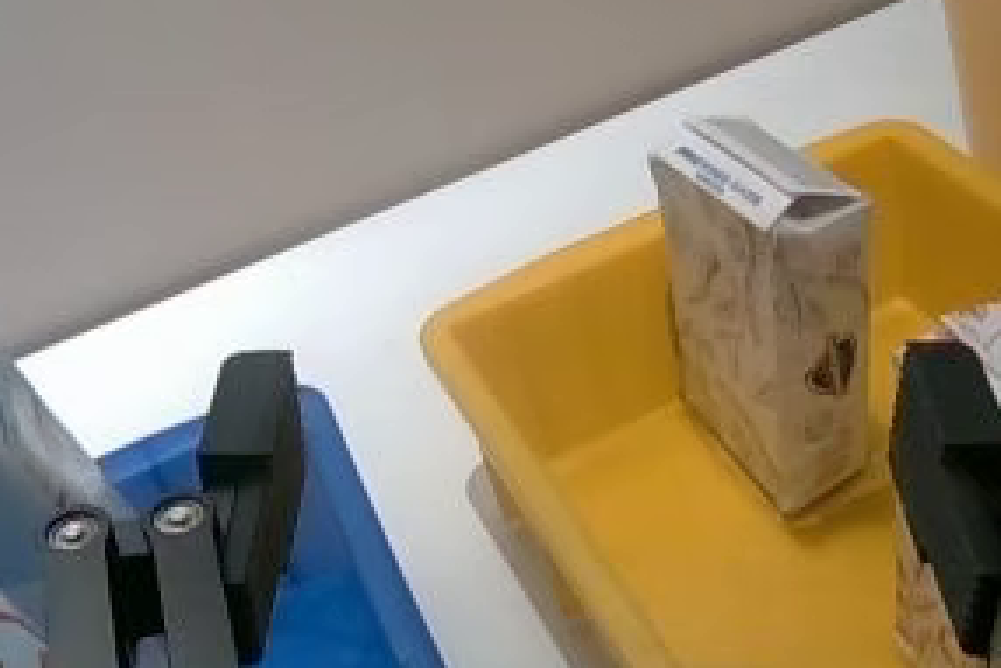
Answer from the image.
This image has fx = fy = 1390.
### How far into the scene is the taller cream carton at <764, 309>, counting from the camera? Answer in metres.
0.386 metres

